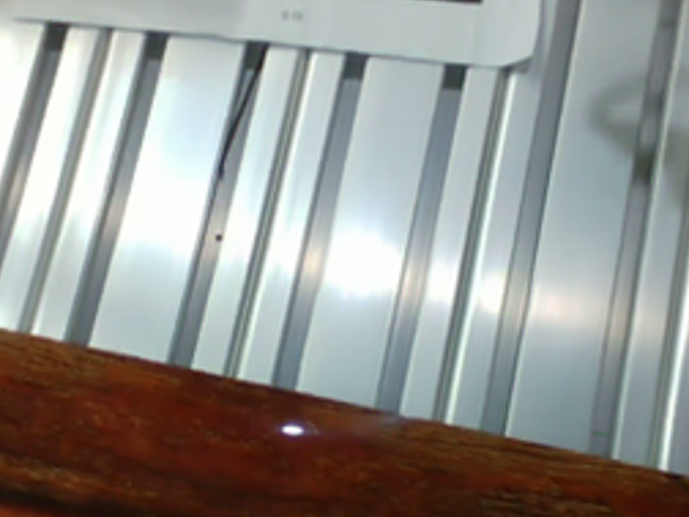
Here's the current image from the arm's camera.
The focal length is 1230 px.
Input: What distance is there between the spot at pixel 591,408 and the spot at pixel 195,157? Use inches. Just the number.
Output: 7.1
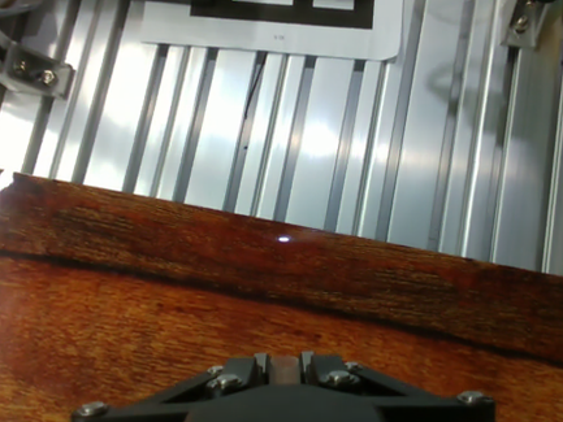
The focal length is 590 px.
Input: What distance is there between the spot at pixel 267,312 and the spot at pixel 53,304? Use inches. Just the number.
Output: 6.3
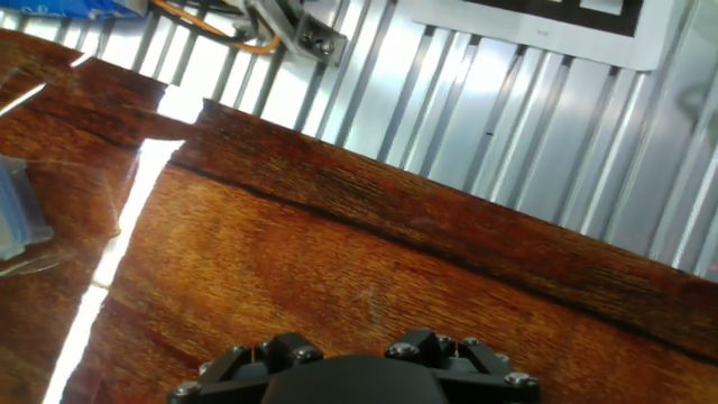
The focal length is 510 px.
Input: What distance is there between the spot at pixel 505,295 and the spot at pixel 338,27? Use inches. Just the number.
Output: 10.9
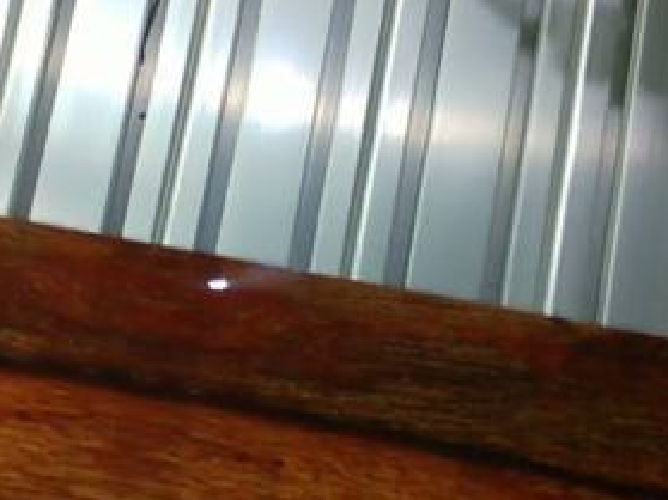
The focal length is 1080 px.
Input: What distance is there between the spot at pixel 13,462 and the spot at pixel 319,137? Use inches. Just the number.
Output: 7.3
